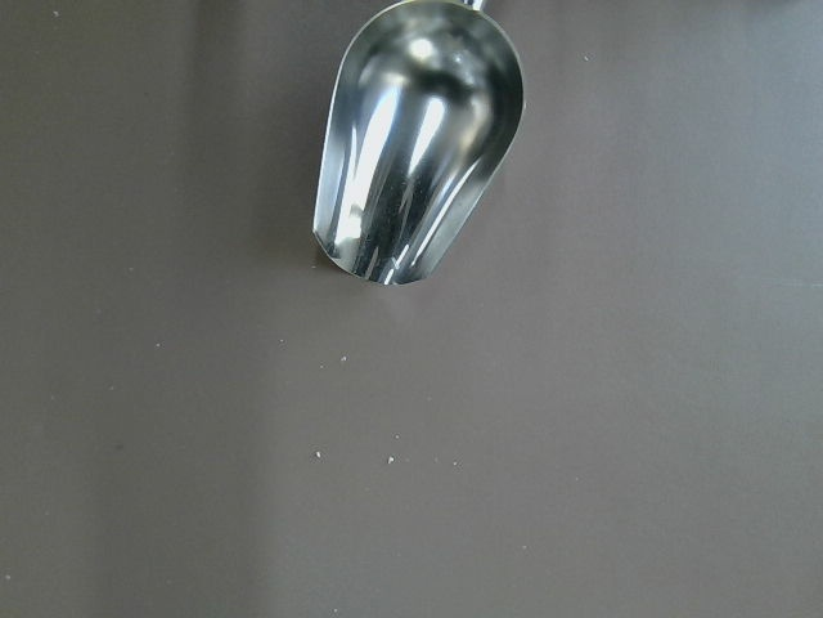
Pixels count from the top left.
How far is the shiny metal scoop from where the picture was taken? Somewhere near 12.5 inches.
